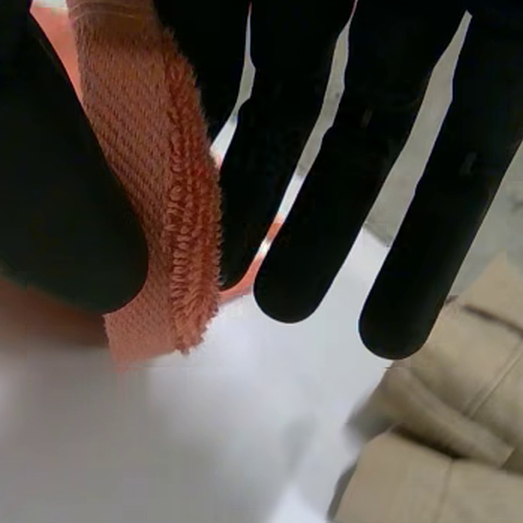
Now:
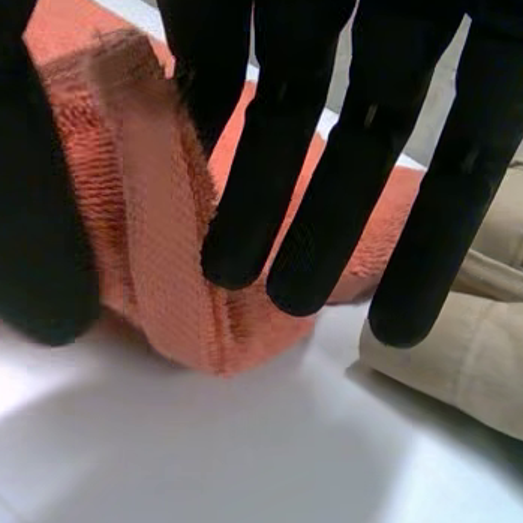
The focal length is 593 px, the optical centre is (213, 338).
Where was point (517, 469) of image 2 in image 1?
out of view
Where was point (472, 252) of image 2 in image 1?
[432, 399]
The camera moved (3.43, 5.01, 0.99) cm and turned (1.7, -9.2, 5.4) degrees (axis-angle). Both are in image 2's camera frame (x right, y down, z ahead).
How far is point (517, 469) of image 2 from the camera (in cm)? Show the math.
Match in image 1: out of view, so can't triangulate
Depth ≈ 19.3 cm
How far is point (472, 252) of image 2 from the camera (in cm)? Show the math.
Match in image 1: (432, 399)
Lens distortion: small
Corrected for the turn = (432, 399) rotated by (-1.7, 9.2, -5.4) degrees = (555, 395)
Disparity in y = 395 - 252 = 143 px
Pixels from centre = 395 - 338 = 57 px
Depth = (focal length × move down - pixels from centre × move ahead) / disparity = (593 × 5.01 - 57 × 0.99) / 143 = (2970.93 - 56.43) / 143 = 2914.5 / 143 = 20.4 cm
